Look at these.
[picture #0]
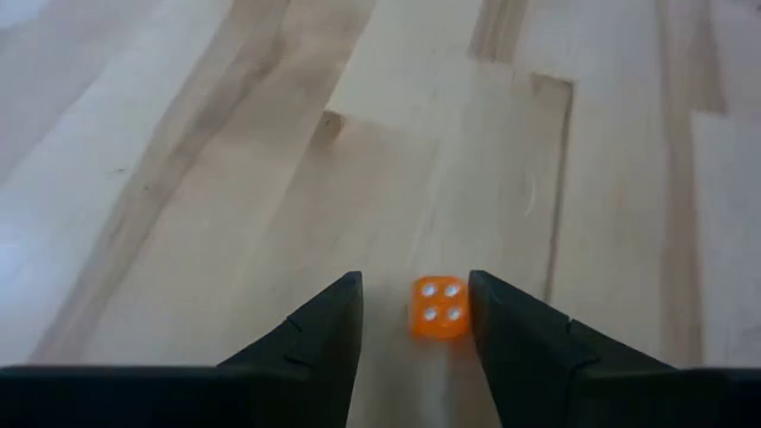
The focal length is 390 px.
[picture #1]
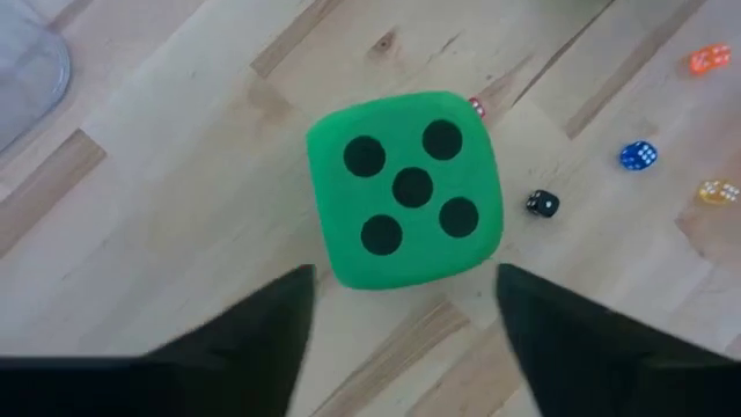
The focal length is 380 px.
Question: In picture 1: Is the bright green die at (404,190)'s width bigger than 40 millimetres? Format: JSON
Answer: {"value": true}

